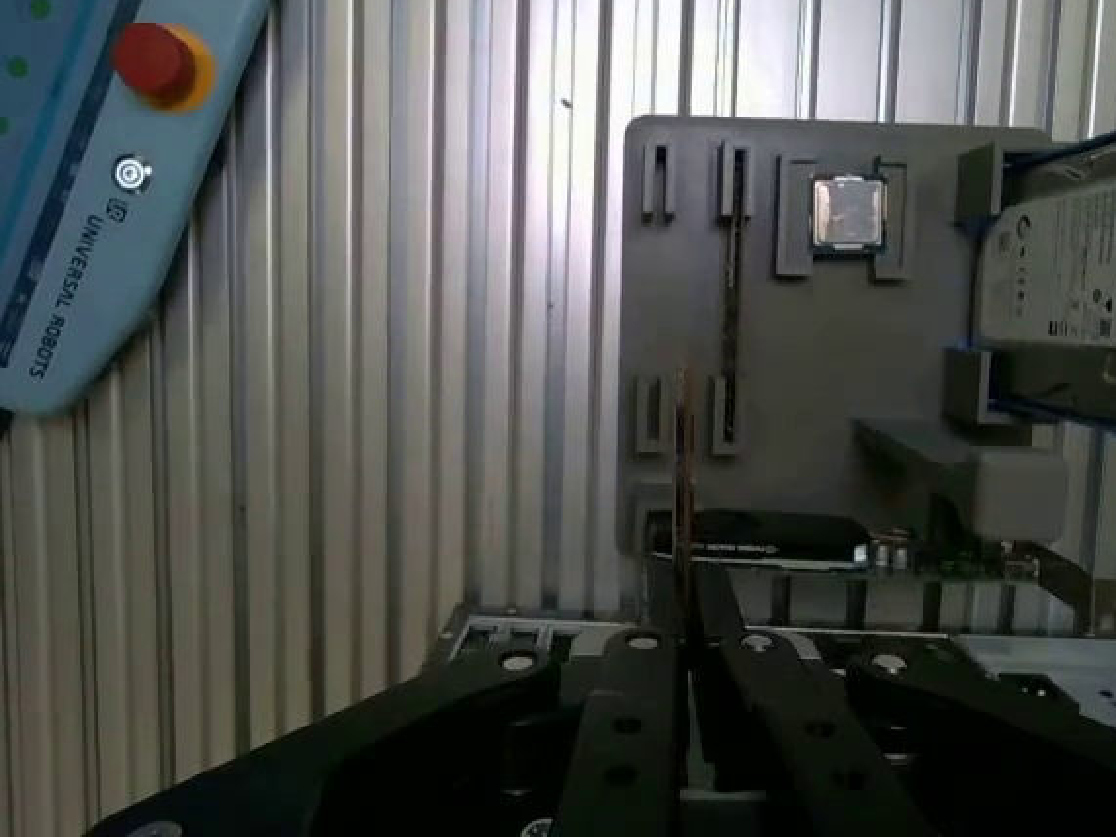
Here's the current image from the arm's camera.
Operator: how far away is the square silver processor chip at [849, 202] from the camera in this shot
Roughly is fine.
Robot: 356 mm
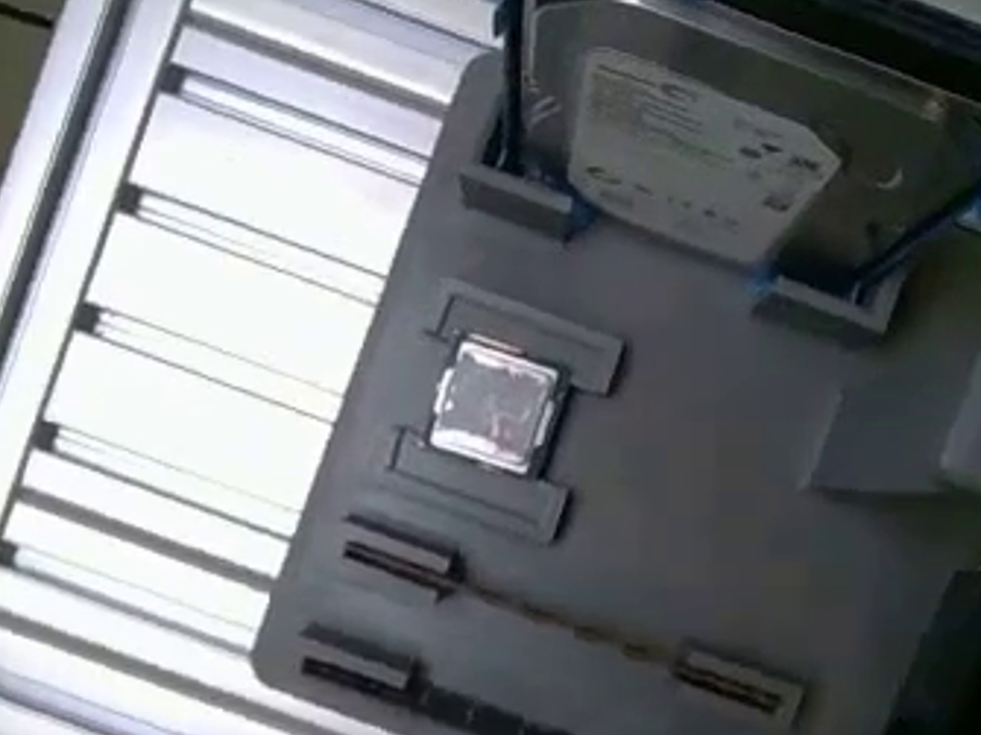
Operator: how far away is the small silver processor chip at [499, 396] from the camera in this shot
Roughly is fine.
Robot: 342 mm
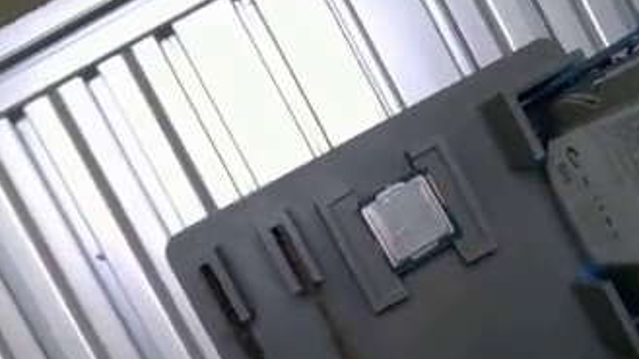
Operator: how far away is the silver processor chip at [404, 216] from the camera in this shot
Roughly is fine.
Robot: 343 mm
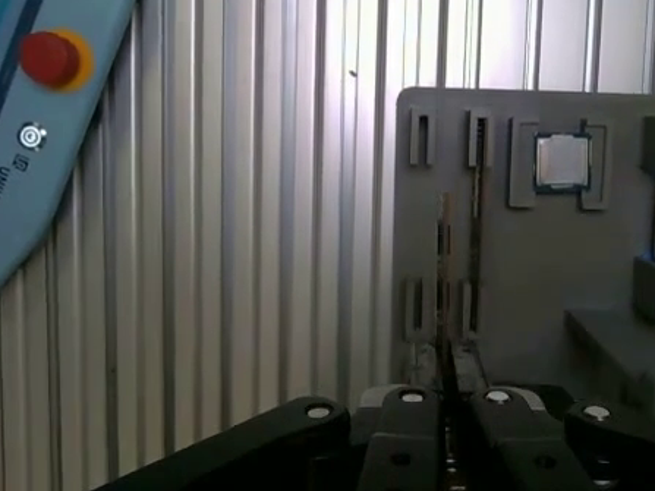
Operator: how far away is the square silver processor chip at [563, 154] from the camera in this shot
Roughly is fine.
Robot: 361 mm
